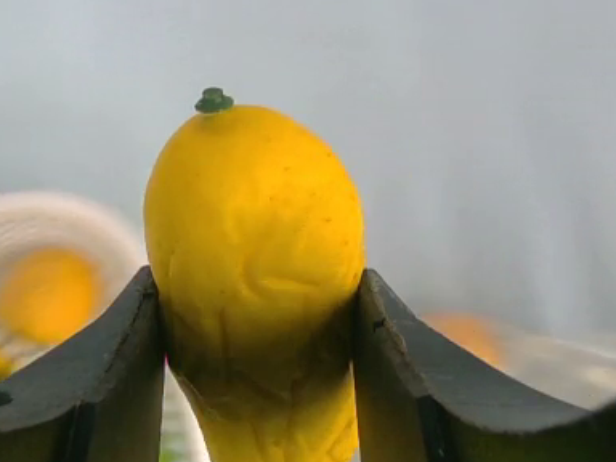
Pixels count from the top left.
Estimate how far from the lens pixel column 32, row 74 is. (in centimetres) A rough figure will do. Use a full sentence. Pixel column 32, row 74 has a depth from the camera of 43 centimetres.
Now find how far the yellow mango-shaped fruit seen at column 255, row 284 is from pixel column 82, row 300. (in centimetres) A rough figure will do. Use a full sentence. Measured point to point, pixel column 82, row 300 and the yellow mango-shaped fruit seen at column 255, row 284 are 28 centimetres apart.
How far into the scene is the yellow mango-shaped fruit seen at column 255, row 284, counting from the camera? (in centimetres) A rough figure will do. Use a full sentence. The yellow mango-shaped fruit seen at column 255, row 284 sits 12 centimetres from the camera.
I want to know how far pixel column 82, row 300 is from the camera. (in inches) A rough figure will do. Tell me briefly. Pixel column 82, row 300 sits 14 inches from the camera.
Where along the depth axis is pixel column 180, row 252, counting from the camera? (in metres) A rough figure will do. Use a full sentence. The estimated depth of pixel column 180, row 252 from the camera is 0.12 metres.
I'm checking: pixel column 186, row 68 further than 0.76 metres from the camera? no
